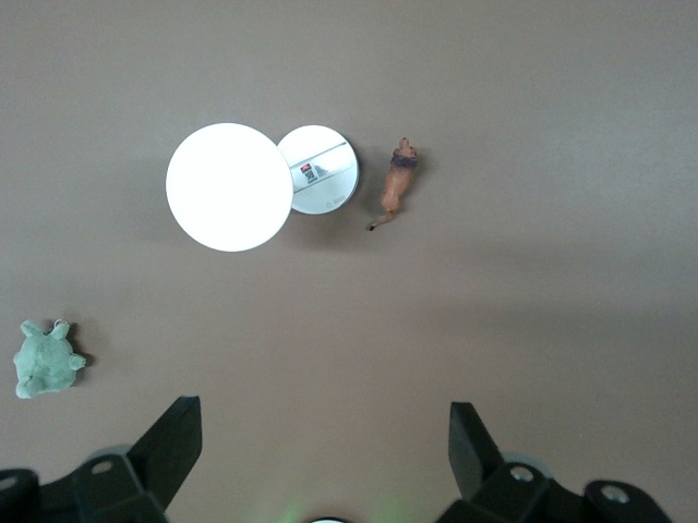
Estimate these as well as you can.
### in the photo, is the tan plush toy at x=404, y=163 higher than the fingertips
yes

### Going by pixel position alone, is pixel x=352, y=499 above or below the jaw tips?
below

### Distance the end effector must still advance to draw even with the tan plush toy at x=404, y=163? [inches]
14.7

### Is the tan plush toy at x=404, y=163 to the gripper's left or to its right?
right

